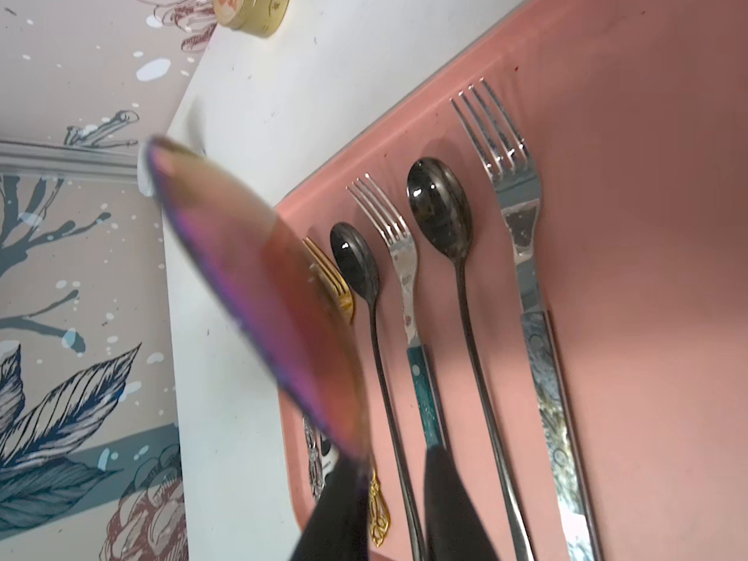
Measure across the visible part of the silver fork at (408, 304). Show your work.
True size: about 15.2 cm
Opposite edges: (368, 174), (441, 410)
Size in the image = sqrt((441 - 368)^2 + (410 - 174)^2) = 247 px
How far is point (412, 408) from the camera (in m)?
0.256
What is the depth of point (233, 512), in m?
0.493
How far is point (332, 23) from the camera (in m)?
0.326
